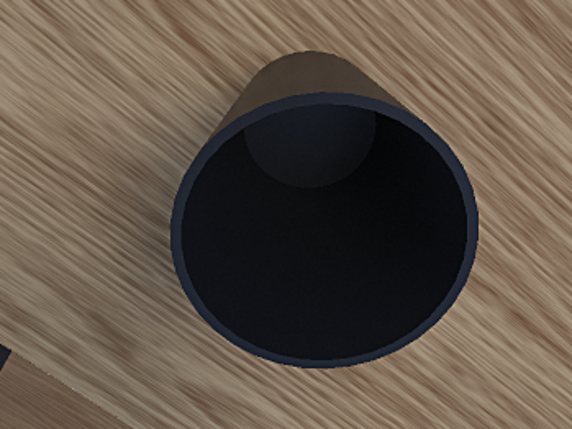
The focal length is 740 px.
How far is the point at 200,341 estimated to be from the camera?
1.099 feet

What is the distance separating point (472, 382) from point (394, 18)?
0.567 feet

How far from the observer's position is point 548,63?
11.16 inches

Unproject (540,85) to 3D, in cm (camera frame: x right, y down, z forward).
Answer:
(9.8, -5.0, 28.7)

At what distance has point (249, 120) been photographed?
18.3 cm

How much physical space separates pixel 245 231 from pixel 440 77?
0.326 feet

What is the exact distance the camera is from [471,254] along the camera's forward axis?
0.199m

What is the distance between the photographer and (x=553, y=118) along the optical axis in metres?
0.293

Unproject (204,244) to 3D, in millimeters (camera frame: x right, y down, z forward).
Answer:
(-24, 9, 219)

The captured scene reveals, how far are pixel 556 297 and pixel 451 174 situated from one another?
0.527 ft

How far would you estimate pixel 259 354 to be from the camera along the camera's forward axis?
0.212 meters

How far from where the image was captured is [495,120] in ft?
0.960

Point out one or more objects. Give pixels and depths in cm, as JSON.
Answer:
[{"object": "cup", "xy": [323, 218], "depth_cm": 27.9}]

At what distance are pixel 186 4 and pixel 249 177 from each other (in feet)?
0.225

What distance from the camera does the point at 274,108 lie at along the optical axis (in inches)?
7.17
